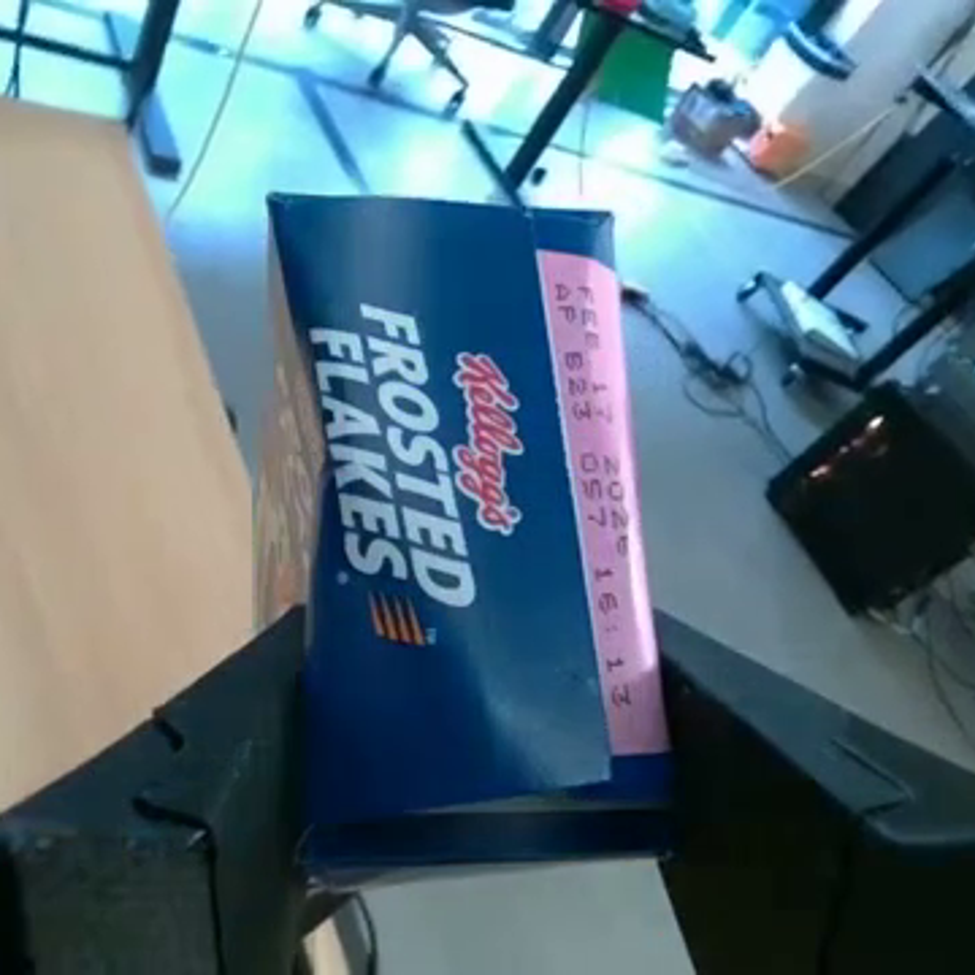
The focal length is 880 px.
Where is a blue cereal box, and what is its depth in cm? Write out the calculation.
Pixel: (445, 505)
Edges: (412, 200), (484, 863)
Size in the image = √((484 - 412)² + (863 - 200)²) = 667 px
Physical size ≈ 6.8 cm
Distance = focal length · physical size / size in the image = 880 · 6.8 / 667 = 9.0 cm
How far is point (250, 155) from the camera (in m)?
2.627
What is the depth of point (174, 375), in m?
0.369
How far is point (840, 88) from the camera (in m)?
4.744
